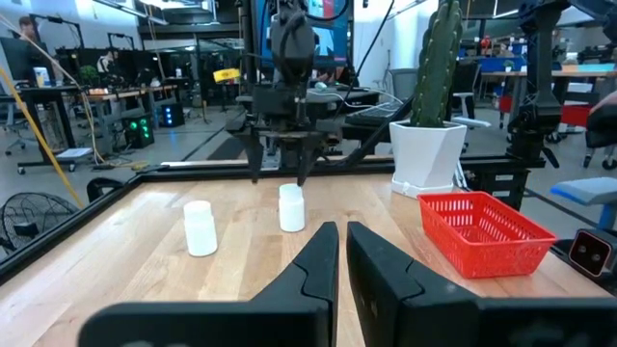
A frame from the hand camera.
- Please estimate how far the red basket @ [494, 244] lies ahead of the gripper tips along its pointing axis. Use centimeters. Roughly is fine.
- 22 cm
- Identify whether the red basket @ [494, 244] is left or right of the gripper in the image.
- right
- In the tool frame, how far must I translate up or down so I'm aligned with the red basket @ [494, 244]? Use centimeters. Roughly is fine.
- 14 cm down
